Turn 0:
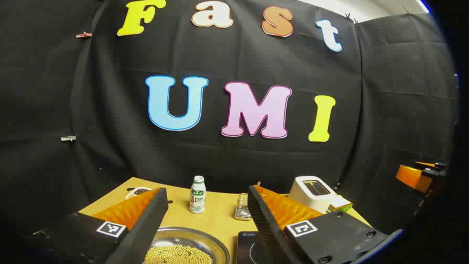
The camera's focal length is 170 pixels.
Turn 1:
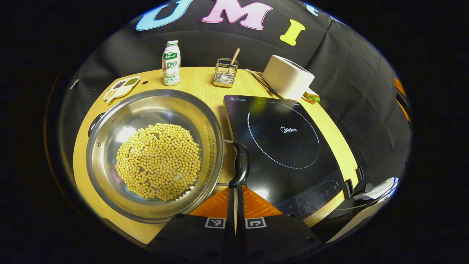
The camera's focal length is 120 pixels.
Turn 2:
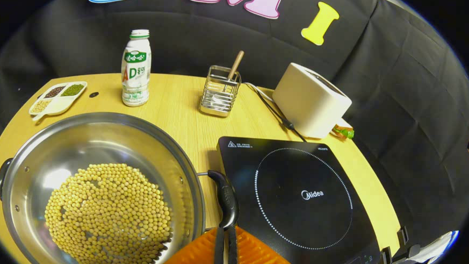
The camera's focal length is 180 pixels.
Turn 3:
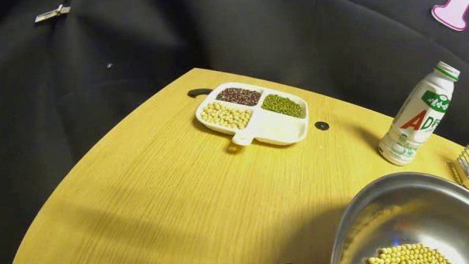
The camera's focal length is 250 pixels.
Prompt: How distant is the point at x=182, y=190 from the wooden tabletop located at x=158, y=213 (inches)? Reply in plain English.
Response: Straight line: 1.6 in.

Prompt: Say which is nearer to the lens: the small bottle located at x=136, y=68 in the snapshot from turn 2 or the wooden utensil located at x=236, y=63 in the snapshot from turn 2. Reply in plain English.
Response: I'd say the small bottle.

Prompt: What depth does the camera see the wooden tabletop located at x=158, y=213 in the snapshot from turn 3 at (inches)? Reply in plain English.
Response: It's about 8.6 in away.

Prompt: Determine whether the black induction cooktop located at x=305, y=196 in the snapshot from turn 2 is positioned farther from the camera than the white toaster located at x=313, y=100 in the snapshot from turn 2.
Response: No

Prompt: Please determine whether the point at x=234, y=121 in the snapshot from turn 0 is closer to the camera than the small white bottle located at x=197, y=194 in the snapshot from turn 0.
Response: No

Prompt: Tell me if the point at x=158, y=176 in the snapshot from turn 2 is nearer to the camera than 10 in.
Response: Yes

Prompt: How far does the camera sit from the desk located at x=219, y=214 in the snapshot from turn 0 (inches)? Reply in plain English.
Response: Around 25.7 in.

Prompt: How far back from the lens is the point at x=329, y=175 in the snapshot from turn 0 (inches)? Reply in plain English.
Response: Approximately 40.3 in.

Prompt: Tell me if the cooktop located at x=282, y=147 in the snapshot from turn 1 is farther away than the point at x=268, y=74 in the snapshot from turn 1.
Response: No

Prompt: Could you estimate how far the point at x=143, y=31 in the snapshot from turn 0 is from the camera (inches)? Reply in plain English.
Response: 27.8 in.

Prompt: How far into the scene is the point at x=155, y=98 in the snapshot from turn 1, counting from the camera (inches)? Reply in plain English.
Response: 8.0 in or so.

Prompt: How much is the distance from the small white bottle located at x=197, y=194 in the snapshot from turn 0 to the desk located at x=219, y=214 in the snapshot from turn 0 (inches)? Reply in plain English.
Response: About 6.3 in.

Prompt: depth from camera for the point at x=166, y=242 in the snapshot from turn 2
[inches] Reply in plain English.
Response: That's 6.0 in.

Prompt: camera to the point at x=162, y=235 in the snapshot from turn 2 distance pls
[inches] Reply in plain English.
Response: About 6.1 in from the camera.

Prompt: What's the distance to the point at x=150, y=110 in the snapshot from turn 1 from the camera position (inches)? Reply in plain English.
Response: Roughly 8.3 in from the viewpoint.

